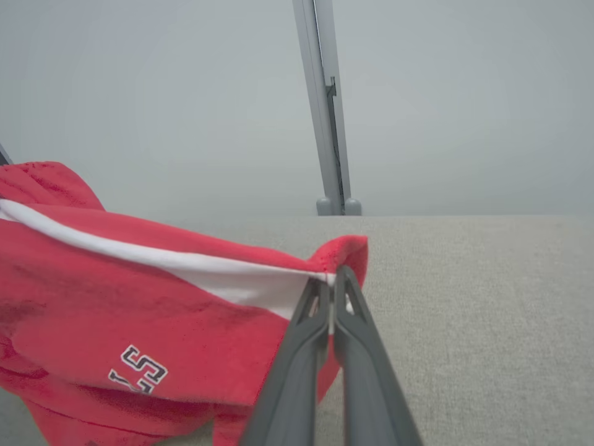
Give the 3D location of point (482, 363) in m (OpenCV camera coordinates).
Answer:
(0.129, 0.098, 0.194)

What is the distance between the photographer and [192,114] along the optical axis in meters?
0.76

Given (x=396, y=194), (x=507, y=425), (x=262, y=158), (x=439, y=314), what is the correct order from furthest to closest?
(x=262, y=158) > (x=396, y=194) > (x=439, y=314) > (x=507, y=425)

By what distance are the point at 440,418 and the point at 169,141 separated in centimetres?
82.5

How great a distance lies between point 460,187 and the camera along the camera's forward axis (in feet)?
2.09

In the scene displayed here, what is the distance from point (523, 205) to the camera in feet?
2.01

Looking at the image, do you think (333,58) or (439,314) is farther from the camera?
(333,58)

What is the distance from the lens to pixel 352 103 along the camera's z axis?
0.63 metres

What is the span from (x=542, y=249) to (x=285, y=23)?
57.4cm

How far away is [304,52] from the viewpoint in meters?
0.61

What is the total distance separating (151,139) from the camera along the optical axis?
82.5cm

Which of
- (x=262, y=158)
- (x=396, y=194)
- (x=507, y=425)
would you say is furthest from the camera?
(x=262, y=158)

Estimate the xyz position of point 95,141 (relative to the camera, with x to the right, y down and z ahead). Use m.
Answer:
(-0.538, -0.216, 0.877)

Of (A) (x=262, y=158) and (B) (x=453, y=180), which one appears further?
(A) (x=262, y=158)

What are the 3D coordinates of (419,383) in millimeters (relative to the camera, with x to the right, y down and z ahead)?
(82, 108, 192)

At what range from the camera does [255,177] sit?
79.7 centimetres

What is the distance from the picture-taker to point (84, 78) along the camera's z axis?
784mm

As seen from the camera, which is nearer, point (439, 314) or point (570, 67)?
point (439, 314)

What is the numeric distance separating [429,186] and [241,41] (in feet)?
1.60

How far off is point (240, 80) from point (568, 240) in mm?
645

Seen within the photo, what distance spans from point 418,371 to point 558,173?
596mm

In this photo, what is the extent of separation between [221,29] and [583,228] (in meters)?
0.69

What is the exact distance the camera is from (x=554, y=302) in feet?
0.74
